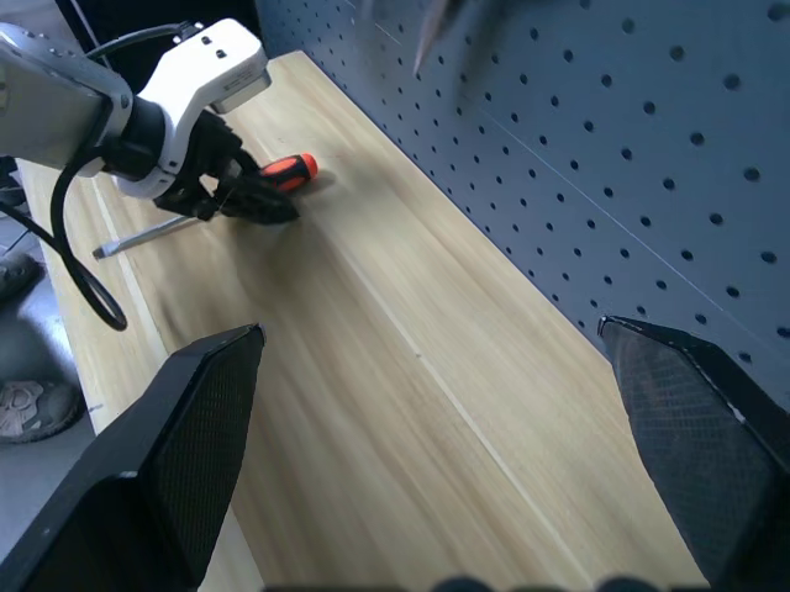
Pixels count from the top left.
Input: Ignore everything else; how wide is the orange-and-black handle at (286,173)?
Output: 1.0 inches
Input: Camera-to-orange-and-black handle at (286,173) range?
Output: 15.2 inches
